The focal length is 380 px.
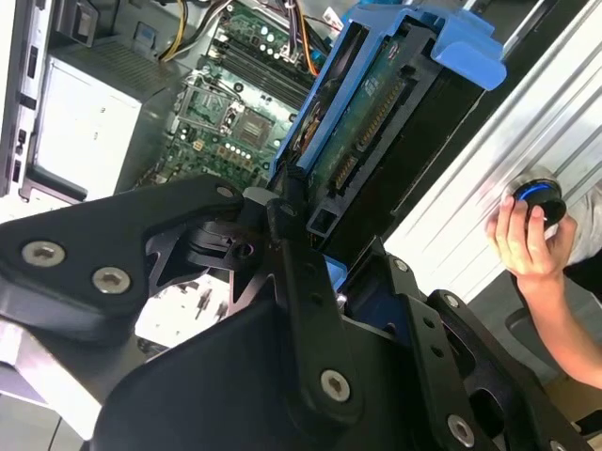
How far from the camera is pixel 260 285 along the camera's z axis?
9.6 centimetres

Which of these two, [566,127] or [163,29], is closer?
[163,29]

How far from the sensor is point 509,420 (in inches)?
3.42

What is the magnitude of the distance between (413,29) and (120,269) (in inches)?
3.83

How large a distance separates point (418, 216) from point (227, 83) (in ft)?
1.06

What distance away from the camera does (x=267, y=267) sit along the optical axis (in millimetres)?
96

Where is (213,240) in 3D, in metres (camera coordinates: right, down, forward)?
(-0.025, 0.005, 0.106)

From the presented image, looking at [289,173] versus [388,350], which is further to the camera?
[289,173]

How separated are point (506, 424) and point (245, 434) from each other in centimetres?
6.6

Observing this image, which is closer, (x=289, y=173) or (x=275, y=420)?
(x=275, y=420)

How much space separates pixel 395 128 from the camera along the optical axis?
0.350 feet

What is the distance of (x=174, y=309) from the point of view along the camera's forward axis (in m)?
0.69

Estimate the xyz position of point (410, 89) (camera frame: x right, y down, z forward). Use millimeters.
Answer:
(30, -37, 101)

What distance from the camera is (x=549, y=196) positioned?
469 millimetres

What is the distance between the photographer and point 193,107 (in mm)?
461

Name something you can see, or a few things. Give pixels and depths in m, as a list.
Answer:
- round black-and-blue button (538, 195): 0.476 m

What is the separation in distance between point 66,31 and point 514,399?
0.37 metres

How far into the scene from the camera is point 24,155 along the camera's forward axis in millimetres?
345
